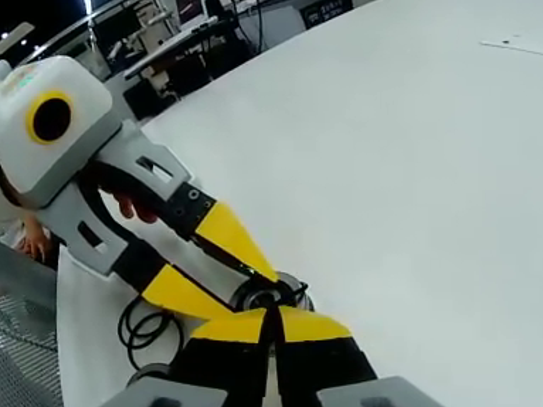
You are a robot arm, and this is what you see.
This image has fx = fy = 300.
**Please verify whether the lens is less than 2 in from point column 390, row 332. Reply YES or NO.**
NO

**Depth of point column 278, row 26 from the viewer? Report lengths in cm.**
Roughly 185.4 cm.

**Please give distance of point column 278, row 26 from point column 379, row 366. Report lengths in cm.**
Approximately 218.3 cm.

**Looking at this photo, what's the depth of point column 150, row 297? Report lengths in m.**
0.124 m from the camera.

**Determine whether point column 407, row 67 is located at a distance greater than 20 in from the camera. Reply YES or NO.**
NO

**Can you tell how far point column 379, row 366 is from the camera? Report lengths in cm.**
11.1 cm or so.

